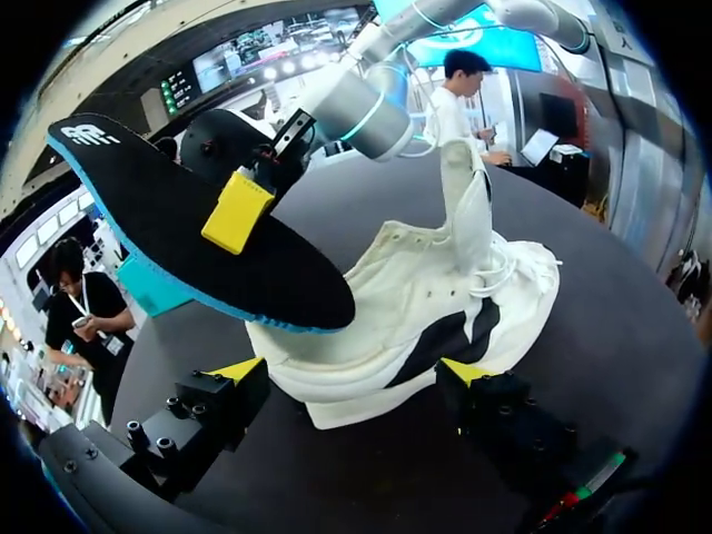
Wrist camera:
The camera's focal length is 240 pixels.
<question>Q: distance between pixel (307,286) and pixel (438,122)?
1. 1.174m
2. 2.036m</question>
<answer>1</answer>
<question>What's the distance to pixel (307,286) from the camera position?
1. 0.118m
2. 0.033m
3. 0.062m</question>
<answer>1</answer>
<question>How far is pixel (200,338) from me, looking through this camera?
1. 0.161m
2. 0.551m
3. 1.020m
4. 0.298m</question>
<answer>4</answer>
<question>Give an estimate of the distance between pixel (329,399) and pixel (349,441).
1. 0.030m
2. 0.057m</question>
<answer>2</answer>
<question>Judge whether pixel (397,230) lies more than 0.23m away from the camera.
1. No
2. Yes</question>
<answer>1</answer>
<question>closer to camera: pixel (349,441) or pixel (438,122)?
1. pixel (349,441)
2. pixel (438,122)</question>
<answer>1</answer>
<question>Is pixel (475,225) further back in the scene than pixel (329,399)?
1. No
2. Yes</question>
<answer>1</answer>
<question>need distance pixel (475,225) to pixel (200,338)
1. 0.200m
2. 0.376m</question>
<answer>2</answer>
